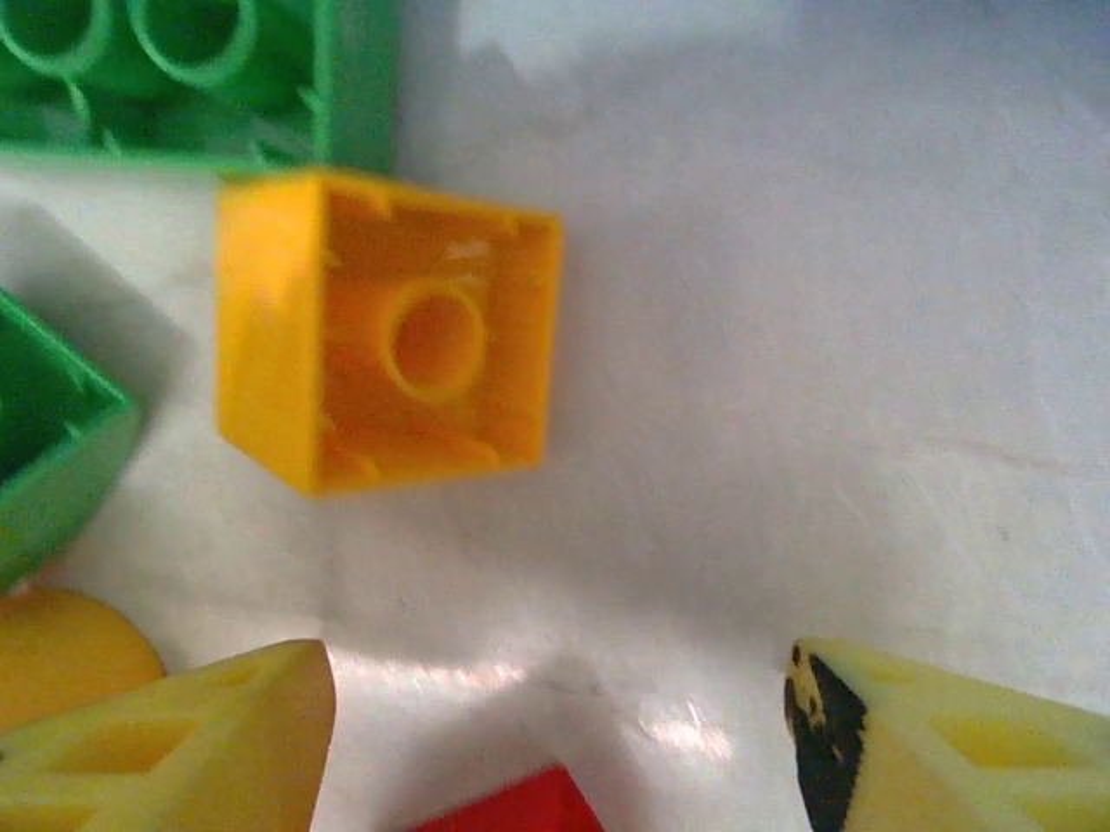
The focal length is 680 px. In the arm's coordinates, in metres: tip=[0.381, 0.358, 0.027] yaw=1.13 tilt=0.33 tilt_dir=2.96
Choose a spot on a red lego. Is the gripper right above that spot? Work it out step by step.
Red lego: pixel (545, 801)
Spot straight below the gripper: (562, 646)
Error right in the picture: about -0.003 m
Error up in the picture: about -0.025 m
Picture right, in the arm's axes = (cos(yaw), sin(yaw)) = (cos(1.13), sin(1.13)) = (0.427, 0.904)
Picture up, in the arm's axes = (-sin(yaw), cos(yaw)) = (-0.904, 0.427)
Move = error right * picture right + error up * picture up = -0.003 * (0.427, 0.904) + (-0.025) * (-0.904, 0.427) = (0.021, -0.013) m
New position = tip + move = (0.381, 0.358) + (0.021, -0.013) = (0.402, 0.345) m
Length of the move = sqrt(0.021^2 + (-0.013)^2) = 0.025 m
Lined up (within 0.02 m)? 0.025 >= 0.02, so no
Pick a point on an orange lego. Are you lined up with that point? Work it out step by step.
Orange lego: pixel (387, 311)
Spot straight below the gripper: (562, 646)
Error right in the picture: about -0.016 m
Error up in the picture: about 0.049 m
Picture right, in the arm's axes = (cos(yaw), sin(yaw)) = (cos(1.13), sin(1.13)) = (0.427, 0.904)
Picture up, in the arm's axes = (-sin(yaw), cos(yaw)) = (-0.904, 0.427)
Move = error right * picture right + error up * picture up = -0.016 * (0.427, 0.904) + 0.049 * (-0.904, 0.427) = (-0.051, 0.006) m
New position = tip + move = (0.381, 0.358) + (-0.051, 0.006) = (0.330, 0.364) m
Length of the move = sqrt((-0.051)^2 + 0.006^2) = 0.051 m
Lined up (within 0.02 m)? 0.051 >= 0.02, so no
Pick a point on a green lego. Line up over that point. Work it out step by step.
Green lego: pixel (66, 420)
Spot straight below the gripper: (562, 646)
Error right in the picture: about -0.066 m
Error up in the picture: about 0.035 m
Picture right, in the arm's axes = (cos(yaw), sin(yaw)) = (cos(1.13), sin(1.13)) = (0.427, 0.904)
Picture up, in the arm's axes = (-sin(yaw), cos(yaw)) = (-0.904, 0.427)
Move = error right * picture right + error up * picture up = -0.066 * (0.427, 0.904) + 0.035 * (-0.904, 0.427) = (-0.060, -0.045) m
New position = tip + move = (0.381, 0.358) + (-0.060, -0.045) = (0.321, 0.313) m
Length of the move = sqrt((-0.060)^2 + (-0.045)^2) = 0.075 m
Lined up before the move (within 0.02 m)? 0.075 >= 0.02, so no
